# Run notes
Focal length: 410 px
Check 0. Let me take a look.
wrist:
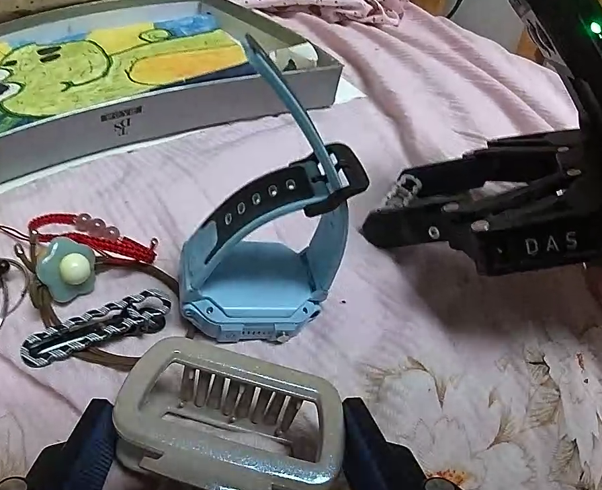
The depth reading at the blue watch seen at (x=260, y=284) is 148 mm.
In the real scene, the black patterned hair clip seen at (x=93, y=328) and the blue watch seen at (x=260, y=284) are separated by 62 mm, point to point.
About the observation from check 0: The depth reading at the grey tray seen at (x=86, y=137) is 197 mm.
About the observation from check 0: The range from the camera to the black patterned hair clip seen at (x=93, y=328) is 127 mm.
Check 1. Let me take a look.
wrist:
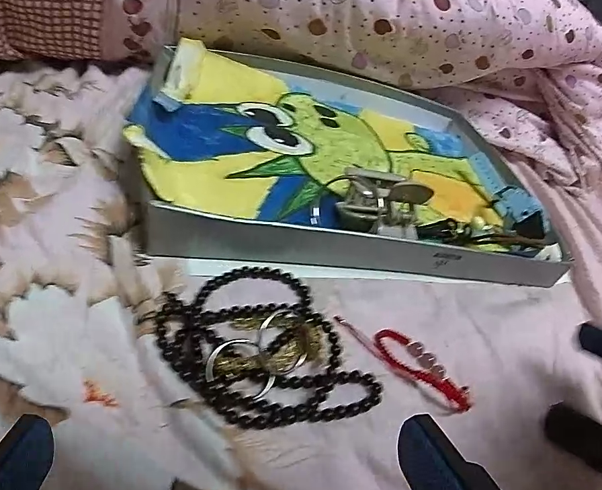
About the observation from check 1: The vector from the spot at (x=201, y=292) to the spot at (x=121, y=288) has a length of 40 mm.
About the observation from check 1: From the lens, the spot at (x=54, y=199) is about 204 mm away.
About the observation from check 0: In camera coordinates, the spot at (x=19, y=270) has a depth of 140 mm.
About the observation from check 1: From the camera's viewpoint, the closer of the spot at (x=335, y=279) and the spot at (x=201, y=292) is the spot at (x=201, y=292).
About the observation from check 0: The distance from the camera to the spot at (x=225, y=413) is 116 mm.
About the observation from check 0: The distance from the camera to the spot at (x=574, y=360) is 165 mm.
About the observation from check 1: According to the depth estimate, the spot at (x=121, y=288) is 180 mm from the camera.
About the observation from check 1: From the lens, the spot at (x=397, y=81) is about 428 mm away.
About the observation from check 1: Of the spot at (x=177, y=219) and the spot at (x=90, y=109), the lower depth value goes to the spot at (x=177, y=219).
